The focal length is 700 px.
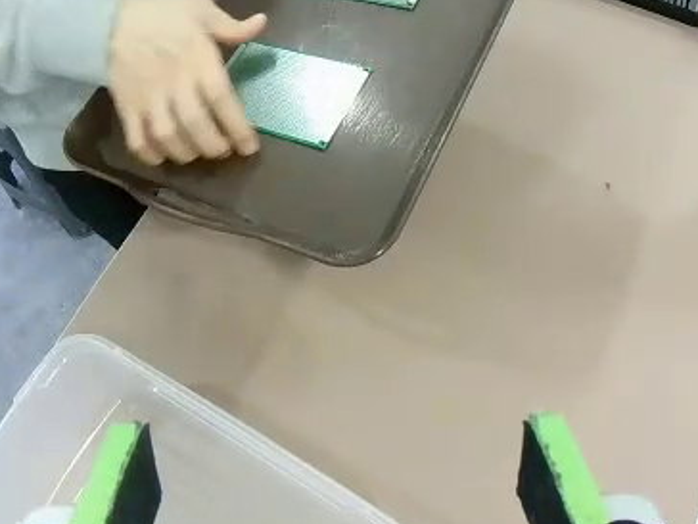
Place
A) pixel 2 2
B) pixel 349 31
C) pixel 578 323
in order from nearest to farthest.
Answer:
pixel 2 2, pixel 349 31, pixel 578 323

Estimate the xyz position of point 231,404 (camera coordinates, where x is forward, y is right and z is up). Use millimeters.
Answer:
(589, -102, -124)

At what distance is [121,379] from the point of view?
1.886 ft

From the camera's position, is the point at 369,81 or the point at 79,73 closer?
the point at 79,73

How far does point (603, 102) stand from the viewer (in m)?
0.691

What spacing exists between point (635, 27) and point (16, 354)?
153.7 cm

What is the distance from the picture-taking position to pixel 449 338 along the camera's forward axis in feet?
1.966

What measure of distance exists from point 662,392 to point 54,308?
1479mm

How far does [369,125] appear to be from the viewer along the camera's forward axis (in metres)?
0.489

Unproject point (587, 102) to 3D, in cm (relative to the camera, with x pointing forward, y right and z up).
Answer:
(69.2, 25.5, 16.7)

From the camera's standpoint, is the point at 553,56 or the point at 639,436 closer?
the point at 639,436

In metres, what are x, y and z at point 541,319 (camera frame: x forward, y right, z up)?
(0.599, 0.171, -0.052)

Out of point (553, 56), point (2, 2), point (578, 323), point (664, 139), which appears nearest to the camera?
point (2, 2)

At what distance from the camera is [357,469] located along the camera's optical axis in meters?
0.557

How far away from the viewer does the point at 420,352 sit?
59.6 centimetres

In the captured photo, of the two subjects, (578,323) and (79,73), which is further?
(578,323)

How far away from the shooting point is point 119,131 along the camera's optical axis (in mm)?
526

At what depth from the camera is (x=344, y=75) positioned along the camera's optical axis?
1.694 feet

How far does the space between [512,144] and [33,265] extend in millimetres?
1425

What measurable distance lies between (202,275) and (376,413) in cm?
21.1

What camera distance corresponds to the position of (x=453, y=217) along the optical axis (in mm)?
649

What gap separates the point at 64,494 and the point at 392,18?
1.652 feet

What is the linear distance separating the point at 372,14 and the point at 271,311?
10.89 inches
